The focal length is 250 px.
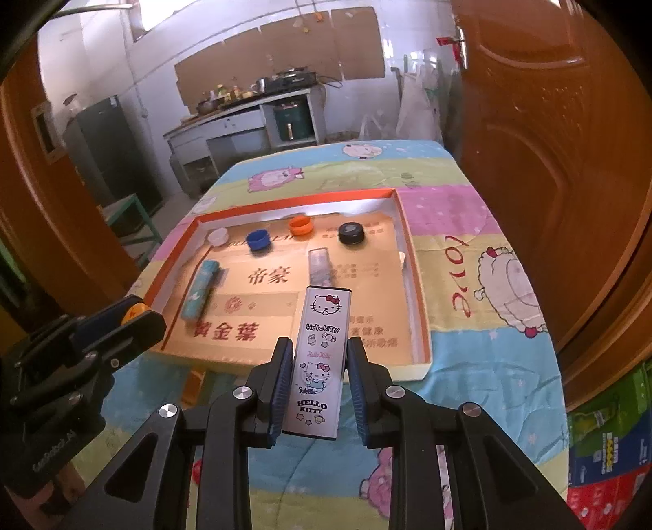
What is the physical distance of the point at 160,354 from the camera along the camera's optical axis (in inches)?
7.75

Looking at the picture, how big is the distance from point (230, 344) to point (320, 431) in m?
0.153

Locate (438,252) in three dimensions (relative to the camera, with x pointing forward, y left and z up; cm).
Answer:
(25.5, -12.8, 2.9)

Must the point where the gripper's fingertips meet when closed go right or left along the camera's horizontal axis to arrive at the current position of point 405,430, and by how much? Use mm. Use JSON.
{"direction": "right", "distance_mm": 23}

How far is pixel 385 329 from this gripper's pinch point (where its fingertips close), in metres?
0.092

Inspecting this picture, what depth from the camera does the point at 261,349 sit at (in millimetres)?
214

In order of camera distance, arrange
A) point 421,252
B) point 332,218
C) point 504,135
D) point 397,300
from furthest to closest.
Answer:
point 504,135
point 332,218
point 421,252
point 397,300

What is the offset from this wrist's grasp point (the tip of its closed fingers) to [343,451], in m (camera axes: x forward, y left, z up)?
(0.016, -0.014, -0.083)

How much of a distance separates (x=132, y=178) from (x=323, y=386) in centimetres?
289.5

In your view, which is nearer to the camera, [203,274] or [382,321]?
[382,321]

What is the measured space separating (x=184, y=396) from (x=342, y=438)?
0.442ft

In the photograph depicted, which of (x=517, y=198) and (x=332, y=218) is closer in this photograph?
(x=332, y=218)

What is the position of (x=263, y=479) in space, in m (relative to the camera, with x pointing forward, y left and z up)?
(0.136, 0.042, -0.145)

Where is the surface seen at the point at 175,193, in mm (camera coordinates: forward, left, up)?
(2446, 1702, 989)

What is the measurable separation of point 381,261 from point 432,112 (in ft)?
4.180

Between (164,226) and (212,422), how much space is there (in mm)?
2413

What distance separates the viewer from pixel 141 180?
205.8 cm

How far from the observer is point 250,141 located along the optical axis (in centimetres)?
177.3

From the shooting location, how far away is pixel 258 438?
0.215ft

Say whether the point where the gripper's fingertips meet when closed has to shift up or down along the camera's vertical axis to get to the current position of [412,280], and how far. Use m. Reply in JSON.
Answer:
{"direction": "up", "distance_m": 0.035}

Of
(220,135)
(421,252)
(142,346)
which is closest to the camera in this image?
(142,346)

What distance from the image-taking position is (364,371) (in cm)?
9.2

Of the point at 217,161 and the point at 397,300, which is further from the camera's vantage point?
the point at 217,161

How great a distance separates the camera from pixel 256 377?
0.091 meters

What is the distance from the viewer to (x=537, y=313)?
0.582 feet

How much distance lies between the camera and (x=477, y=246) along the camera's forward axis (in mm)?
250

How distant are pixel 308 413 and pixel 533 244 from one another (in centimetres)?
66.4
